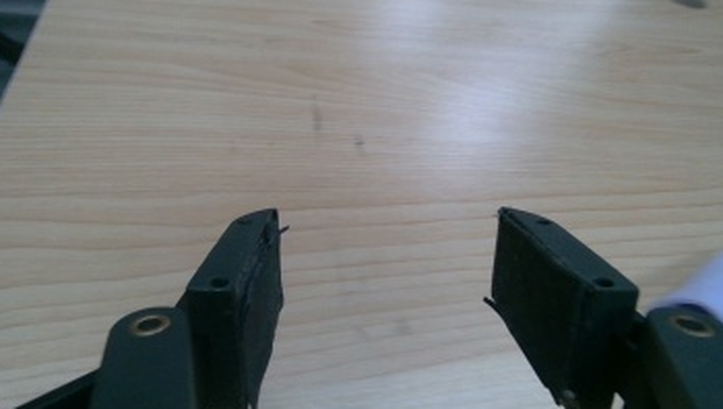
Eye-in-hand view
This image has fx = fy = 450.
1. Compare the depth of pixel x=7, y=182 and pixel x=688, y=178. Which is farther?
pixel x=688, y=178
2. Please tell me whether pixel x=424, y=189 or pixel x=34, y=238 is farther from the camera.
pixel x=424, y=189
3. Would you say pixel x=127, y=19 sits under 13 cm away from the camera? Reply YES or NO.
NO
4. Distance to pixel x=616, y=108 exceeds distance to pixel x=476, y=277 by how much? In cm, please.
11.2 cm
5. Please give distance of pixel x=476, y=277 from pixel x=424, y=189. In cm, please.
5.1 cm
